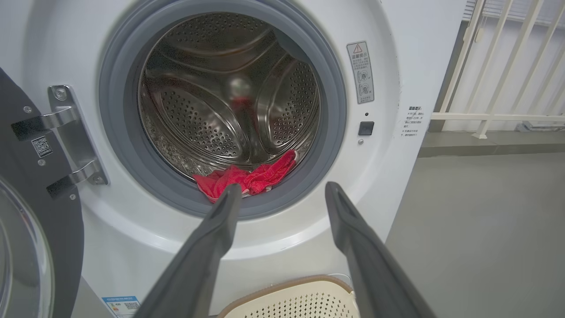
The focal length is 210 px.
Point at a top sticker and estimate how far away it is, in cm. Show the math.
Pixel: (358, 51)
Opposite edges: (356, 42), (367, 101)
Apparent size = √((367 − 356)² + (101 − 42)²) = 60 px
Real size ≈ 8.2 cm
Depth = focal length × real size / apparent size = 210 × 8.2 / 60 = 28.7 cm
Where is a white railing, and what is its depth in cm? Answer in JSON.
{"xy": [509, 93], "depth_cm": 140.2}
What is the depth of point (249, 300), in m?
0.43
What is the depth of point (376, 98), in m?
0.32
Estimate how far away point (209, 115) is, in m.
0.66
